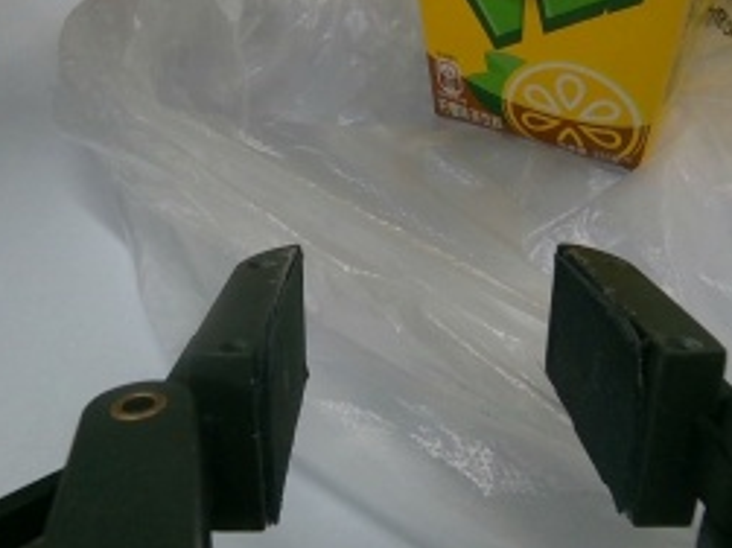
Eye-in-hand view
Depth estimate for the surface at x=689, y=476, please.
69 mm or so.

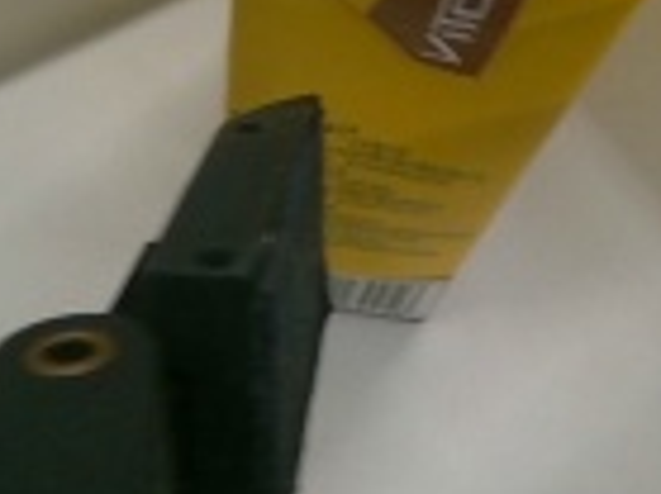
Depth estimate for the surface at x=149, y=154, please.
203 mm or so.

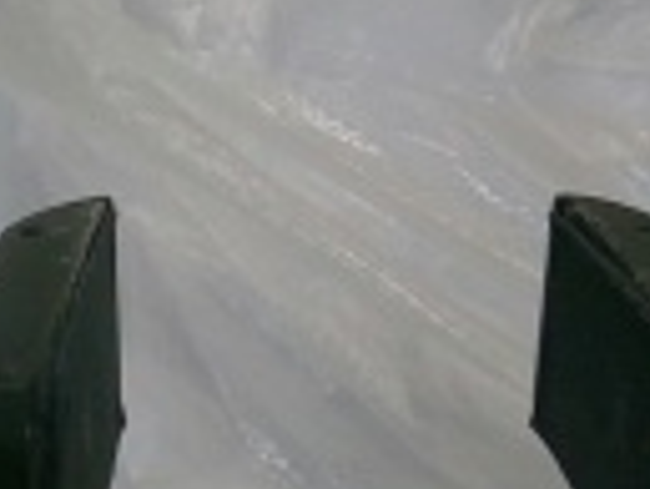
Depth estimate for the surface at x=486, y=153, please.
188 mm or so.

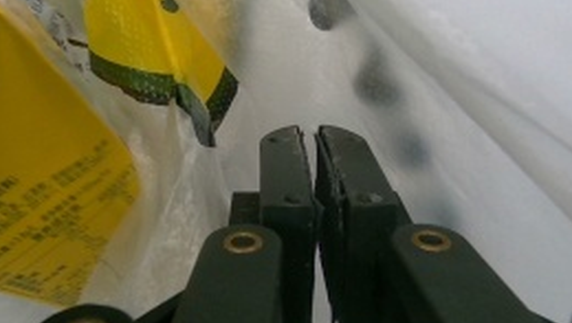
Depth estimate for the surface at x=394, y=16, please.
179 mm or so.

